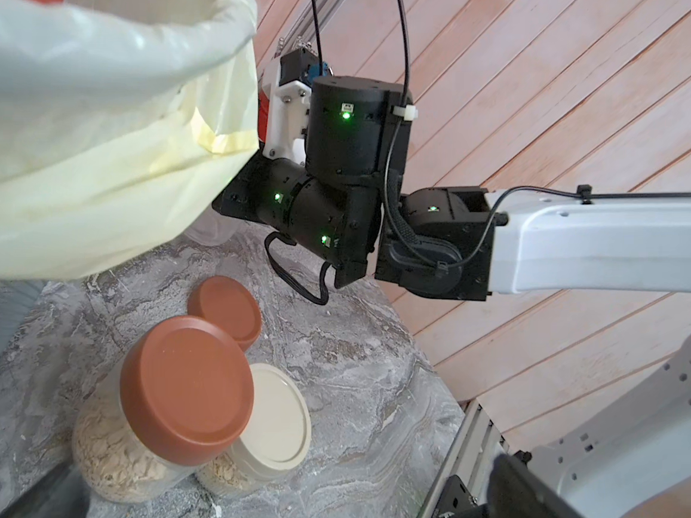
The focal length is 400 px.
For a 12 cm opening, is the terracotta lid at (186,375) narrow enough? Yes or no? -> Yes.
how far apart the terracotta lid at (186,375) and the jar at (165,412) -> About 2.5 cm, straight-line.
